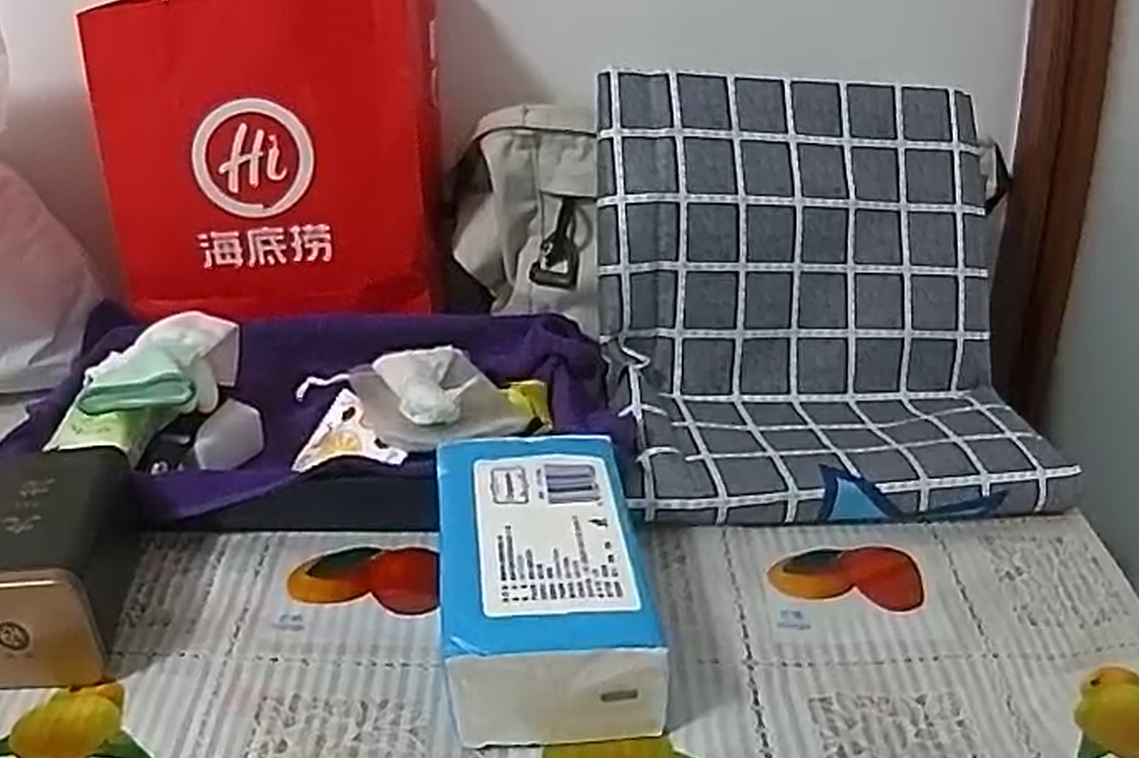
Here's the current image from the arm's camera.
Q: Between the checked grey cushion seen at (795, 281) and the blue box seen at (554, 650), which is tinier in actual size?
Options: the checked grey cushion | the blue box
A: the blue box
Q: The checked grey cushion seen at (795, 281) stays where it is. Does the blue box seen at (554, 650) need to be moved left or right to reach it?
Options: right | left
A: right
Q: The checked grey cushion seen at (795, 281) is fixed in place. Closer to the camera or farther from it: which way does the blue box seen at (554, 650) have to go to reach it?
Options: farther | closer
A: farther
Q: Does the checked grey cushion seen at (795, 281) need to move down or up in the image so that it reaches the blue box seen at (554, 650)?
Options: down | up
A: down
